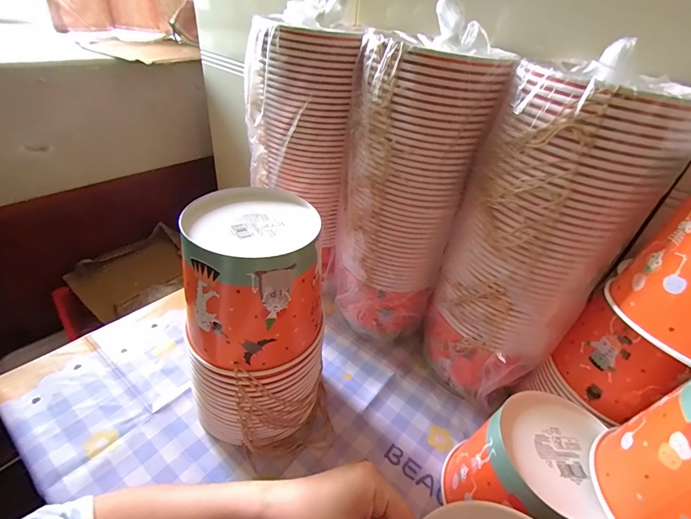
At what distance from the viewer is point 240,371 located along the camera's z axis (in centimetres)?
35.3

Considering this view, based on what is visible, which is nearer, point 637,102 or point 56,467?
point 637,102

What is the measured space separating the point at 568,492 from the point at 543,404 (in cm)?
9.2

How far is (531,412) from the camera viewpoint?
0.387 m

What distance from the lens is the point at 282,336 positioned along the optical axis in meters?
0.349

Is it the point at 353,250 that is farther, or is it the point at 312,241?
the point at 353,250

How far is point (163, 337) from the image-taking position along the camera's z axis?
0.559 m

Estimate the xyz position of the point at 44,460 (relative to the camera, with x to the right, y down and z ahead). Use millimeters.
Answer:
(-343, 229, 400)

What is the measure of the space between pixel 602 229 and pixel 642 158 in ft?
0.223

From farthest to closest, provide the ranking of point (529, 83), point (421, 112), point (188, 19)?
point (188, 19)
point (421, 112)
point (529, 83)

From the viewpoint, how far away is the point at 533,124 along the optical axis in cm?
31.0

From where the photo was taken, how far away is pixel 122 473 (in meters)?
0.402

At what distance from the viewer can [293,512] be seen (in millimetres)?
246

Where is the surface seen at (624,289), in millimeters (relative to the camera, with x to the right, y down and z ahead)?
(259, 28, 326)

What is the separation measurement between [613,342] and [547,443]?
0.423ft

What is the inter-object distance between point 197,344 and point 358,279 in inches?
9.73

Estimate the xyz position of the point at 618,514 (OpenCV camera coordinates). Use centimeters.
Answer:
(23.2, 21.7, 29.8)

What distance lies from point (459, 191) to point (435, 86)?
0.412 ft

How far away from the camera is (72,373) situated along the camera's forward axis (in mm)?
490

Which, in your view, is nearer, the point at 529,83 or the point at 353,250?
the point at 529,83

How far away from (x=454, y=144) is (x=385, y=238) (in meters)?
0.152

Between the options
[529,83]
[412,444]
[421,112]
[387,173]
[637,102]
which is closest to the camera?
[637,102]

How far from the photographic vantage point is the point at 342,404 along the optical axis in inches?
19.93
